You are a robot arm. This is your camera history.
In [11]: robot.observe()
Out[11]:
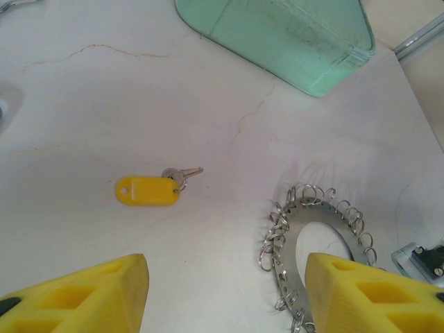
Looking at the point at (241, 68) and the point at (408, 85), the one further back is the point at (408, 85).
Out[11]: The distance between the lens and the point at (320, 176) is three hundred thirty millimetres.
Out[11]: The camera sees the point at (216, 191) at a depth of two hundred forty-three millimetres.
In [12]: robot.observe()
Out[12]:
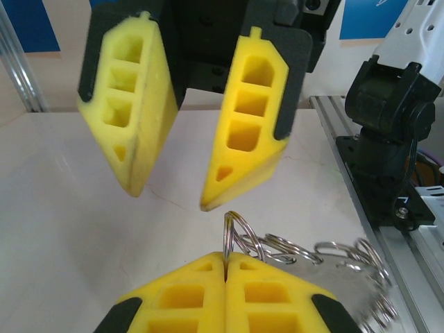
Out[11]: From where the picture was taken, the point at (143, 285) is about ninety-one millimetres away.
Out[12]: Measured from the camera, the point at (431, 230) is three hundred two millimetres away.
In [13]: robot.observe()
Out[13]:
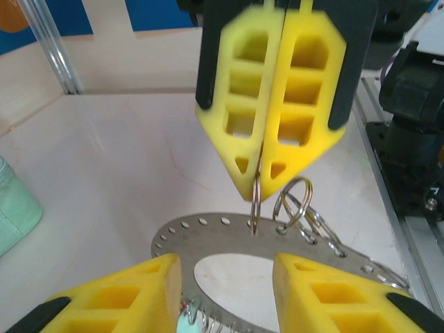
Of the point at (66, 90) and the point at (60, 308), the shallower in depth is the point at (60, 308).
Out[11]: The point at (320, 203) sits three hundred five millimetres from the camera.
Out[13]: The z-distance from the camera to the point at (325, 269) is seventy-seven millimetres.
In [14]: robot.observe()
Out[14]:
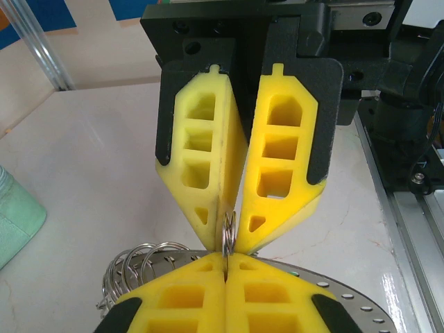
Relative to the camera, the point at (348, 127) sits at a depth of four hundred eighteen millimetres.
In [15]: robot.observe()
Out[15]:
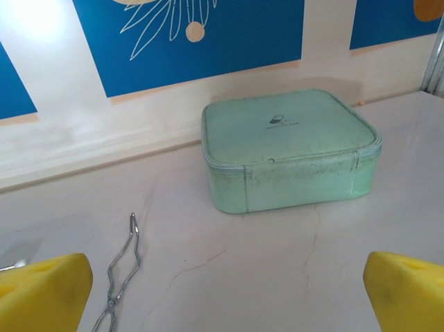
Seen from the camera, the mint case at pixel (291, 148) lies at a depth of three hundred seventy-nine millimetres.
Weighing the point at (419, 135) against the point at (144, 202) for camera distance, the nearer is the point at (144, 202).
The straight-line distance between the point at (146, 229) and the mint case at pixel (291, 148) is two hundred forty-two millimetres.
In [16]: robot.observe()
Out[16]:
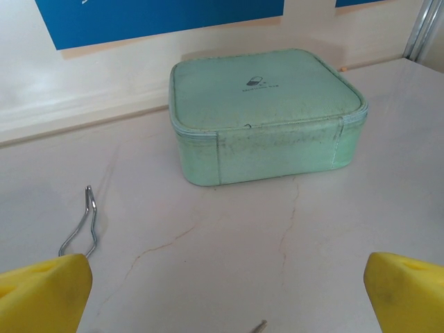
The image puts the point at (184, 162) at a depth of three hundred fifty-seven millimetres.
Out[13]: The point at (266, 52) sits eighty-eight millimetres from the camera.
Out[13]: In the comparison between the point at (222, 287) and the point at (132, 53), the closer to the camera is the point at (222, 287).
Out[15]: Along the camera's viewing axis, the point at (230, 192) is three hundred eighty-five millimetres out.
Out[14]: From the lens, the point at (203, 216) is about ninety-seven millimetres away.
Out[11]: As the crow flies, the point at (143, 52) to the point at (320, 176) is two hundred thirty-nine millimetres.
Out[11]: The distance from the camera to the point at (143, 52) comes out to two hundred sixty-five millimetres.
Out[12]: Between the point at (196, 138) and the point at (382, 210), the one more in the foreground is the point at (382, 210).
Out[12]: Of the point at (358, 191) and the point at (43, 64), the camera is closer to the point at (358, 191).
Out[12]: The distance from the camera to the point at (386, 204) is three hundred twenty-seven millimetres.
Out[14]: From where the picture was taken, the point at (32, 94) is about seven hundred three millimetres away.
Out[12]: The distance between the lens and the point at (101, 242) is three hundred seventeen millimetres.
